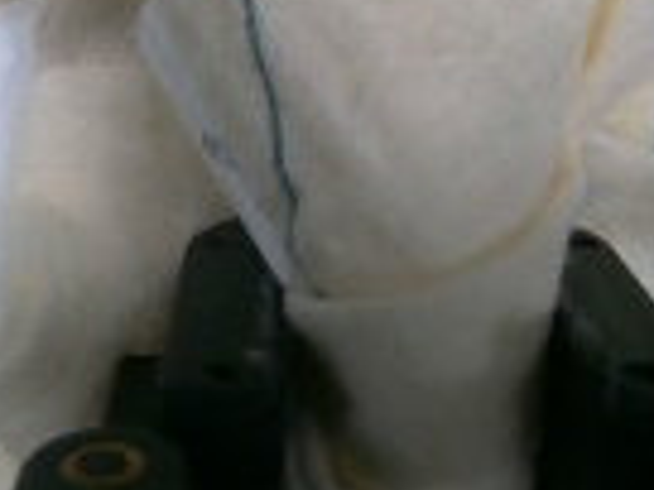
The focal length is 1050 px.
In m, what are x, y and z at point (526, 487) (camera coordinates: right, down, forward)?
(0.017, 0.021, 0.090)

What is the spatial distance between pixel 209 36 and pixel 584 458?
4.2cm

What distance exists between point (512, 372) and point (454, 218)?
14 millimetres

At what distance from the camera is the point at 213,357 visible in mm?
78

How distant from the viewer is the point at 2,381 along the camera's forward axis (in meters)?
0.098

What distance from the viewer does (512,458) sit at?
89mm

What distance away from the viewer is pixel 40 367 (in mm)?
98

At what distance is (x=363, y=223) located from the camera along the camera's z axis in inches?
3.21

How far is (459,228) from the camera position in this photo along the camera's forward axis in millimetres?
82

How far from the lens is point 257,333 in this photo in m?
0.081

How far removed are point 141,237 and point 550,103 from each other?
0.040m

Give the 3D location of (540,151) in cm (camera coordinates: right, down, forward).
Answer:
(1.7, -0.7, 8.3)

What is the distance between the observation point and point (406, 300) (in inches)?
3.26

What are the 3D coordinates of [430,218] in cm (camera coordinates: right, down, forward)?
(0.8, -0.2, 8.1)

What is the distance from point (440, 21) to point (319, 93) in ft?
0.034

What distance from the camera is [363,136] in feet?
0.258
